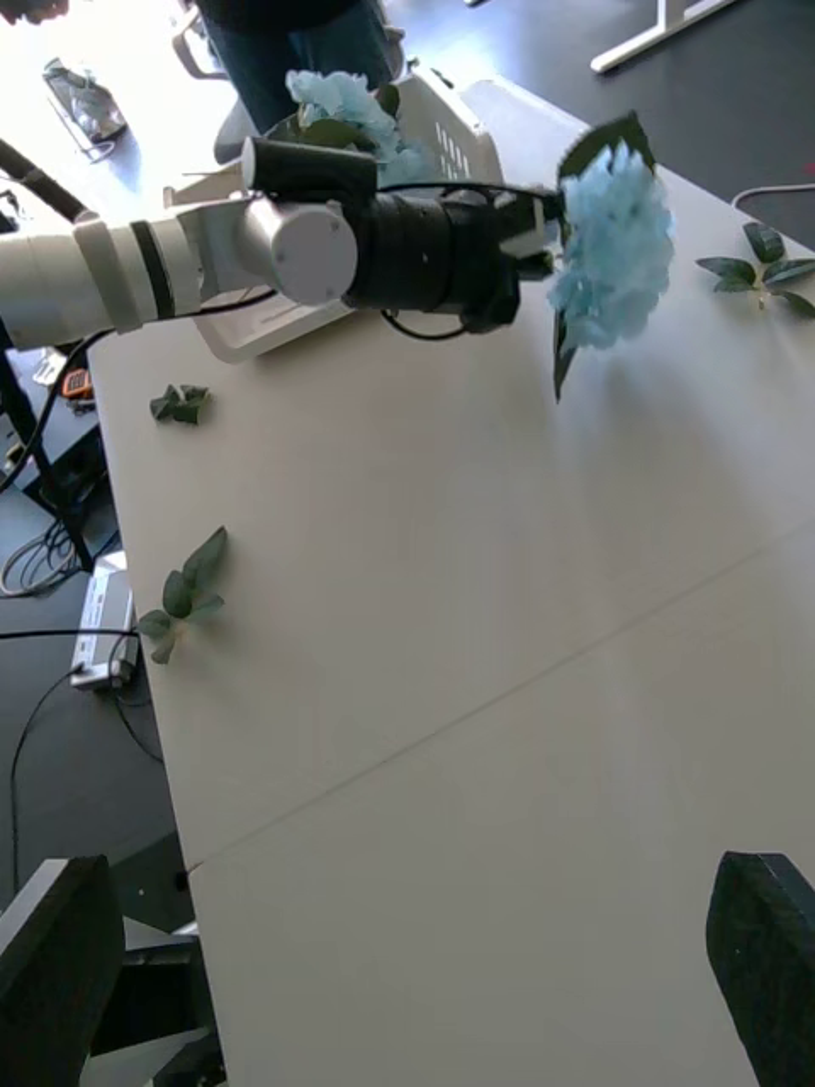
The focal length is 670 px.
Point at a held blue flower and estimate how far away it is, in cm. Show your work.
Pixel: (613, 245)
Endpoints: (565, 243), (673, 256)
Span in pixels = √((673 − 565)² + (256 − 243)²) = 109 px
Real span ≈ 8.9 cm
Depth = focal length × real span / span in pixels = 670 × 8.9 / 109 = 54.7 cm
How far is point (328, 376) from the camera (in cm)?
73.6
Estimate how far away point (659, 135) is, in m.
2.100
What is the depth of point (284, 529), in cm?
63.4
